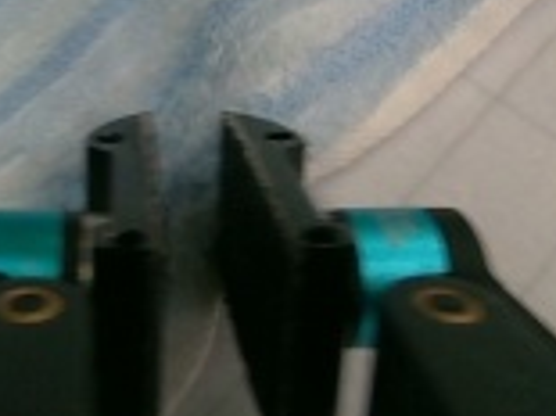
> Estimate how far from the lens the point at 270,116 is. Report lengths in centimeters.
11.9cm
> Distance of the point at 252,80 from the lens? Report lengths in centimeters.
12.1cm
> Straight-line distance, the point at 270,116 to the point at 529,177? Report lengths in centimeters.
3.8cm
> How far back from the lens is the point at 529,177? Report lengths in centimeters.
12.4cm
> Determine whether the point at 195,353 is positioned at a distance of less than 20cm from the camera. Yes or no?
Yes
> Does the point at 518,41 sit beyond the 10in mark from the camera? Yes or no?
No
